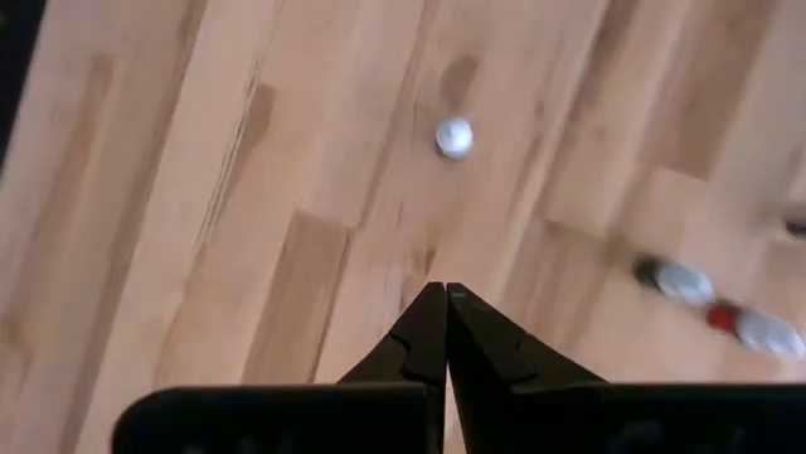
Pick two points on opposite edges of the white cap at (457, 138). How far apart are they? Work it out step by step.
Physical size ≈ 2.0 cm
Endpoints: (435, 138), (474, 138)
Apparent size = 474 − 435 = 39 px
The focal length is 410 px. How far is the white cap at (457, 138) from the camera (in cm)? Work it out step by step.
Depth = focal length × physical size ÷ apparent size = 410 × 2.0 ÷ 39 = 21.0 cm
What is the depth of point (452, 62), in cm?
23.6
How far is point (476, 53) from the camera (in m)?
0.23
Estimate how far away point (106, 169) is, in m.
0.25
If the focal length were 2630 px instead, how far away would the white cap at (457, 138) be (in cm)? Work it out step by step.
Depth = focal length × physical size ÷ apparent size = 2630 × 2.0 ÷ 39 = 134.9 cm
